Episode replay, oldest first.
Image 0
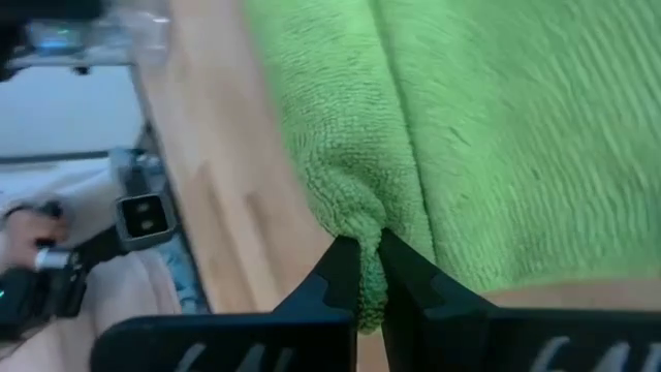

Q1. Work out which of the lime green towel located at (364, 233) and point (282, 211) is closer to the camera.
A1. the lime green towel located at (364, 233)

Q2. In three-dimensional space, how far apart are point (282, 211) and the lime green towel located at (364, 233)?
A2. 12.9 cm

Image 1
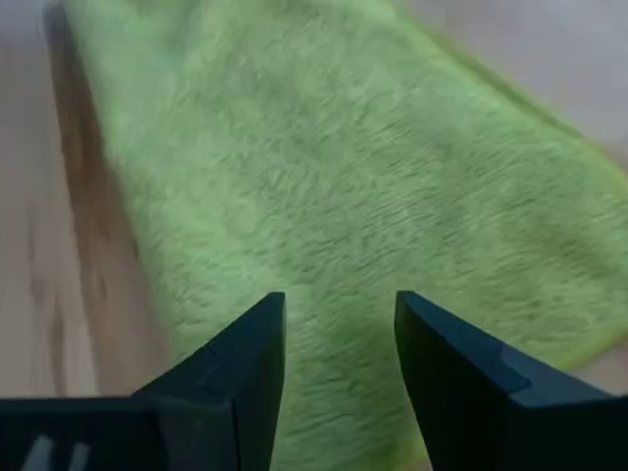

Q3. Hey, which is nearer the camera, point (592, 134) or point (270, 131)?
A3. point (592, 134)

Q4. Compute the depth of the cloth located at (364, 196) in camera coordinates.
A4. 14.8 cm

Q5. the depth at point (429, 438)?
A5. 8.5 cm

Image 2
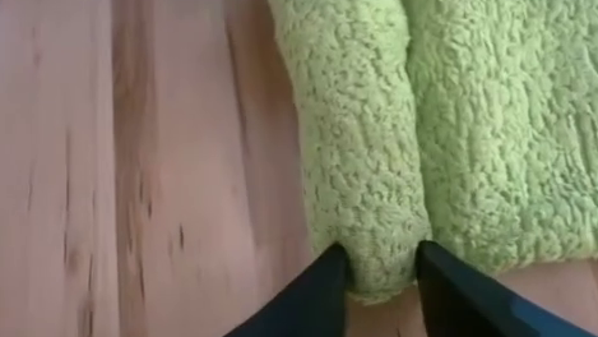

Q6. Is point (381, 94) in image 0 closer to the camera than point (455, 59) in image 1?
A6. yes

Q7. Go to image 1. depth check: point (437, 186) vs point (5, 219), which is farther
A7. point (5, 219)

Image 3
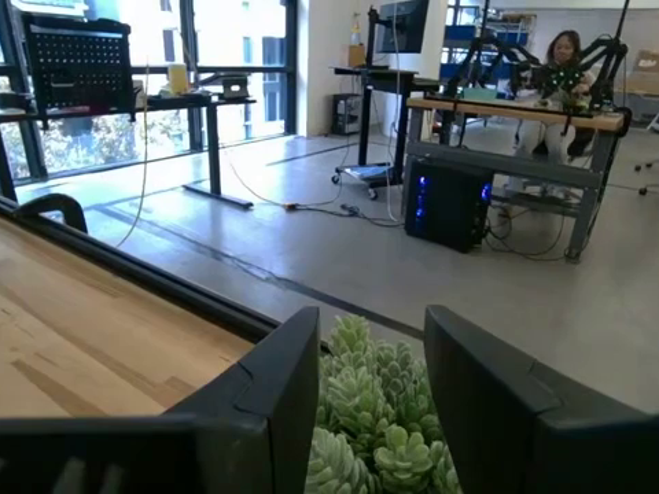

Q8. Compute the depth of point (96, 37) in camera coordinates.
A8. 215.4 cm

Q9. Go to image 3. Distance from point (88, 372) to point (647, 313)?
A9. 252.8 cm

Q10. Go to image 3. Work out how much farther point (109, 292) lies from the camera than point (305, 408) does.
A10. 39.0 cm

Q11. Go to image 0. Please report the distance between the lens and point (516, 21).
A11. 10.0 cm

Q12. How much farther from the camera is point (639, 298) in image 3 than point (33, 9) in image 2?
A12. 213.4 cm

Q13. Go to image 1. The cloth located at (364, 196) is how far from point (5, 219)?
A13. 14.9 cm

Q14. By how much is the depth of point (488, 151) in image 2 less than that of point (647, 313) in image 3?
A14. 205.1 cm

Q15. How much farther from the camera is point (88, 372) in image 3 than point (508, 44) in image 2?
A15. 23.8 cm

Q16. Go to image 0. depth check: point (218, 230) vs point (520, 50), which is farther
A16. point (218, 230)

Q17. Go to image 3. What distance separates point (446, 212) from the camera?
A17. 282.2 cm

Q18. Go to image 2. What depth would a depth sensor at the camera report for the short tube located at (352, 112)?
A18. 10.9 cm

